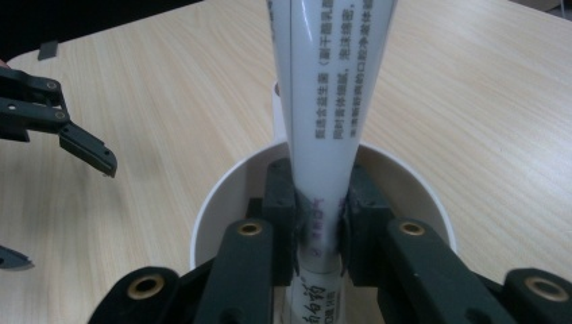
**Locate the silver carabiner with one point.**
not visible

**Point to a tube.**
(324, 107)

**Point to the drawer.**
drawer not found

